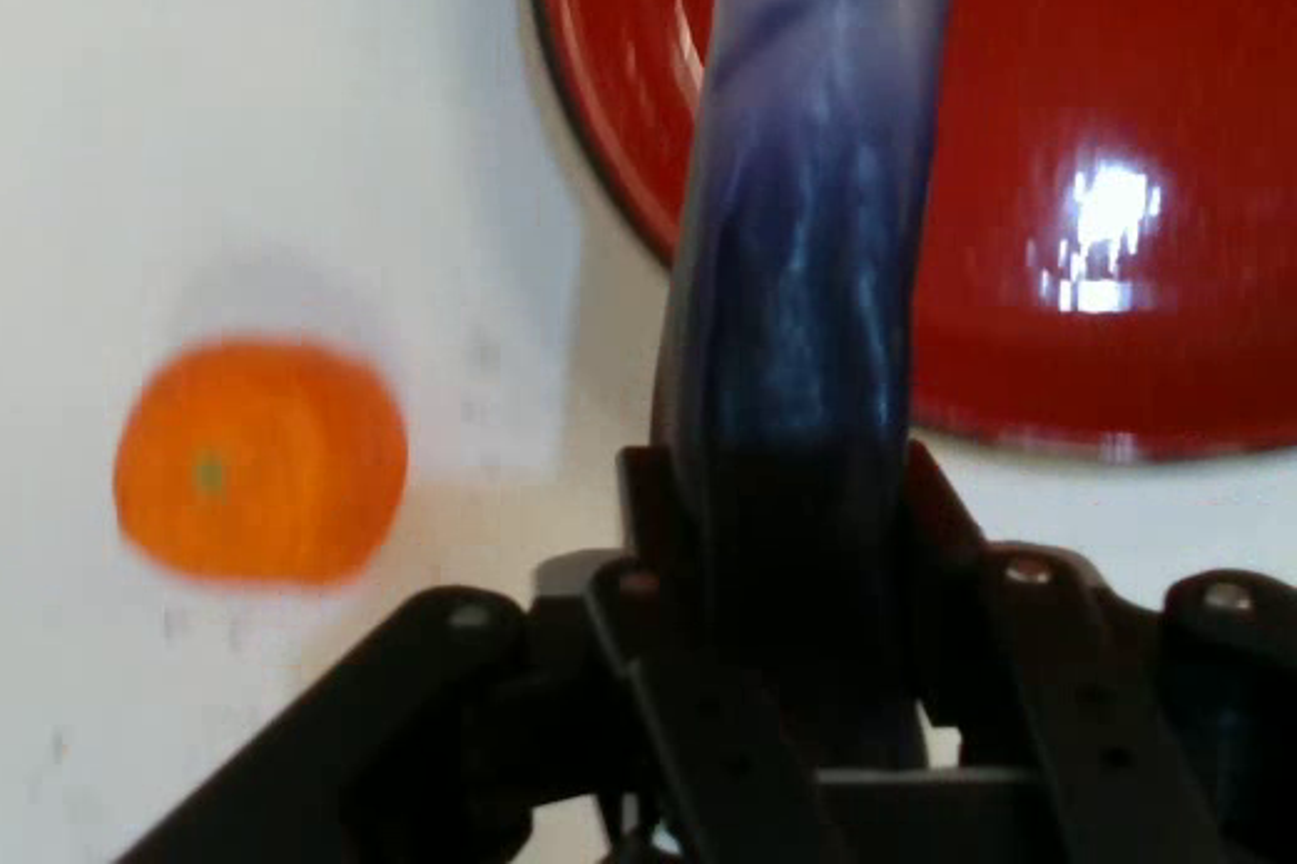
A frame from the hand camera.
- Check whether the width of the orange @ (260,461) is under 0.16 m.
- yes
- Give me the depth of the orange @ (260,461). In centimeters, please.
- The depth is 31.6 cm.
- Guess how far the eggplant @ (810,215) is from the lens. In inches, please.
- It's about 6.1 in away.
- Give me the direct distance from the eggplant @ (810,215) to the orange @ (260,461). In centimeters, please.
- That's roughly 18.8 cm.
